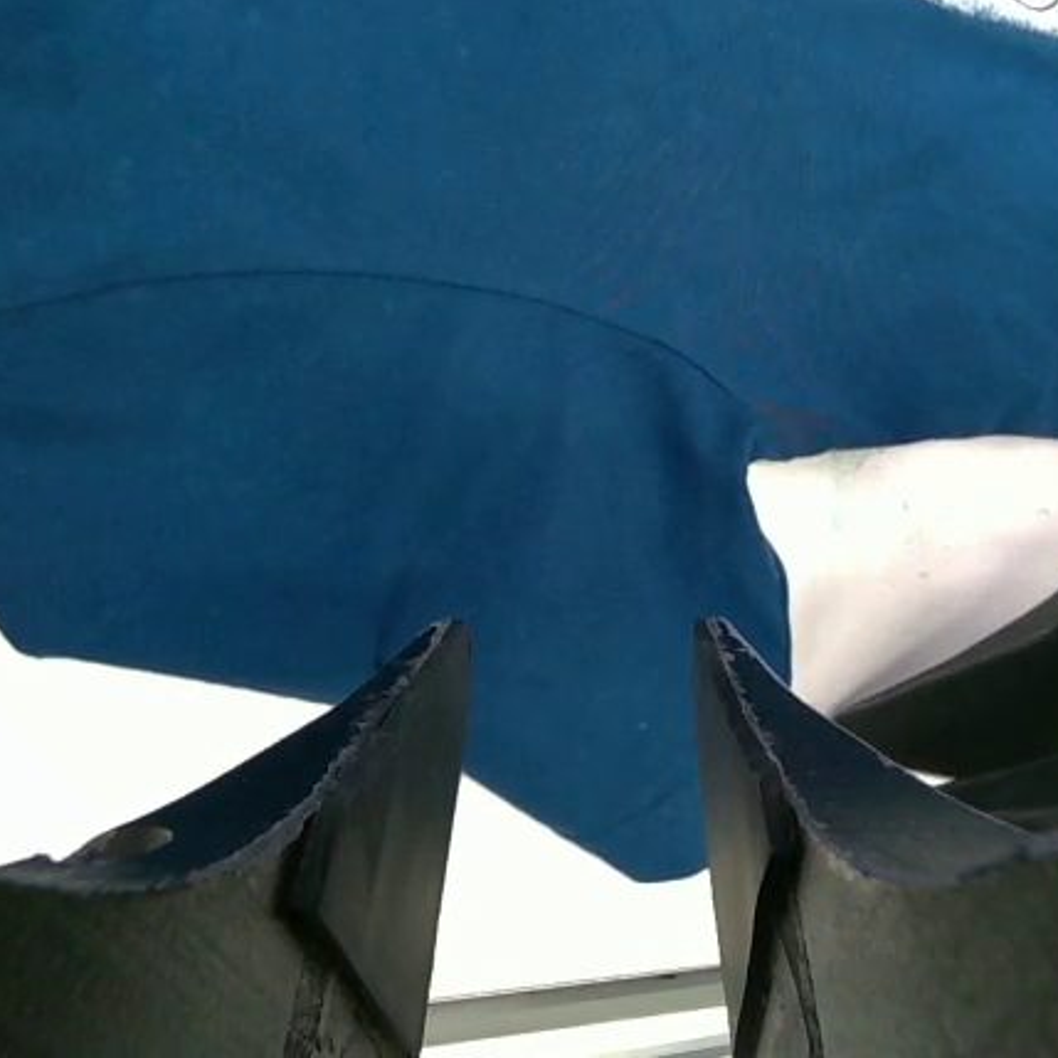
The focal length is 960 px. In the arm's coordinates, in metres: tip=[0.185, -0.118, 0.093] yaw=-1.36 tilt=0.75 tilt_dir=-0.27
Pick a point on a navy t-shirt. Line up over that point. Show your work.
Navy t-shirt: at (341, 262)
Going straight down, the gripper lands at: (455, 517)
Error right in the image ≈ -0.023 m
Error up in the image ≈ 0.057 m
Image right, in the arm's axes = (cos(yaw), sin(yaw)) = (cos(-1.36), sin(-1.36)) = (0.209, -0.978)
Image up, in the arm's axes = (-sin(yaw), cos(yaw)) = (0.978, 0.209)
Move = error right × image right + error up × image up = -0.023 × (0.209, -0.978) + 0.057 × (0.978, 0.209) = (0.051, 0.034) m
Goal = tip + move = (0.185, -0.118) + (0.051, 0.034) = (0.236, -0.084) m
Distance to move = √(0.051² + 0.034²) = 0.061 m
Lined up before the move (within 0.02 m)? 0.061 ≥ 0.02, so no
